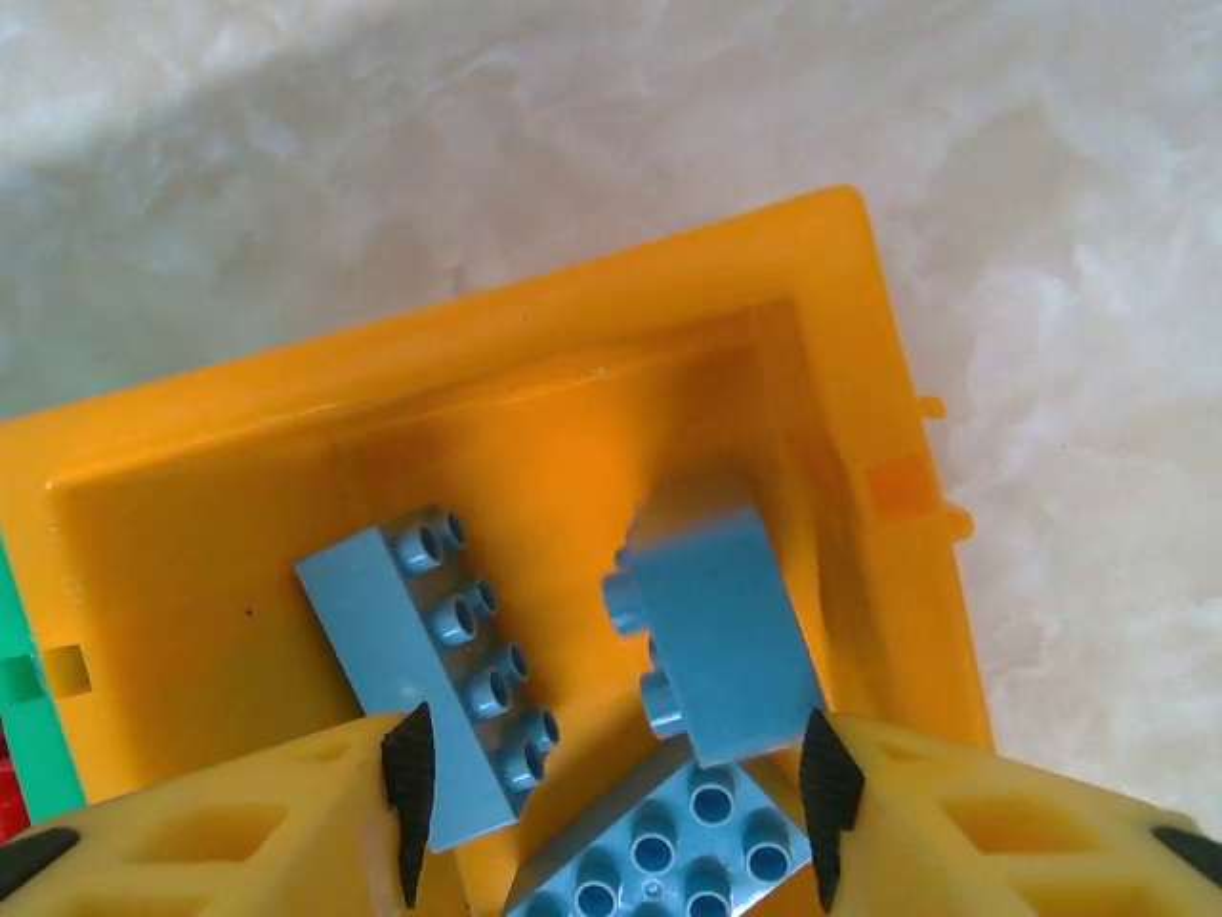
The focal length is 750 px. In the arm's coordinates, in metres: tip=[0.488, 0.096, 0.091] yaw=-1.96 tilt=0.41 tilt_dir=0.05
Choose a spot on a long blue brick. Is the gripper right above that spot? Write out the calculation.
Long blue brick: at (430, 650)
Going straight down, the gripper lands at: (648, 664)
Error right in the image ~ -0.043 m
Error up in the image ~ -0.004 m
Image right, in the arm's axes = (cos(yaw), sin(yaw)) = (cos(-1.96), sin(-1.96)) = (-0.379, -0.925)
Image up, in the arm's axes = (-sin(yaw), cos(yaw)) = (0.925, -0.379)
Move = error right * image right + error up * image up = -0.043 * (-0.379, -0.925) + (-0.004) * (0.925, -0.379) = (0.013, 0.041) m
Goal = tip + move = (0.488, 0.096) + (0.013, 0.041) = (0.501, 0.137) m
Length of the move = sqrt(0.013**2 + 0.041**2) = 0.043 m
Lined up (within 0.02 m)? 0.043 >= 0.02, so no
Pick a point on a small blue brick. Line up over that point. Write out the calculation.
Small blue brick: at (722, 640)
Going straight down, the gripper lands at: (648, 664)
Error right in the image ~ 0.012 m
Error up in the image ~ 0.005 m
Image right, in the arm's axes = (cos(yaw), sin(yaw)) = (cos(-1.96), sin(-1.96)) = (-0.379, -0.925)
Image up, in the arm's axes = (-sin(yaw), cos(yaw)) = (0.925, -0.379)
Move = error right * image right + error up * image up = 0.012 * (-0.379, -0.925) + 0.005 * (0.925, -0.379) = (0.000, -0.013) m
Goal = tip + move = (0.488, 0.096) + (0.000, -0.013) = (0.488, 0.083) m
Length of the move = sqrt(0.000**2 + (-0.013)**2) = 0.013 m
Lined up to begin with (within 0.02 m)? 0.013 < 0.02, so yes
